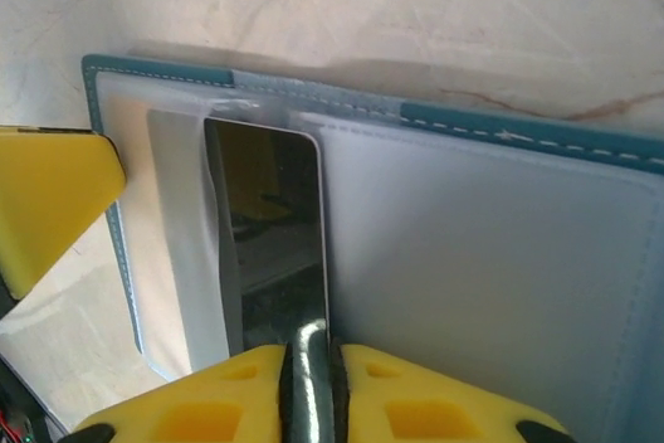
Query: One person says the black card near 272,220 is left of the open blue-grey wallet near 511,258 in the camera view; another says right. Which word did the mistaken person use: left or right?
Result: right
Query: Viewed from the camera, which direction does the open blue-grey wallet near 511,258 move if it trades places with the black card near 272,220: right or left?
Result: left
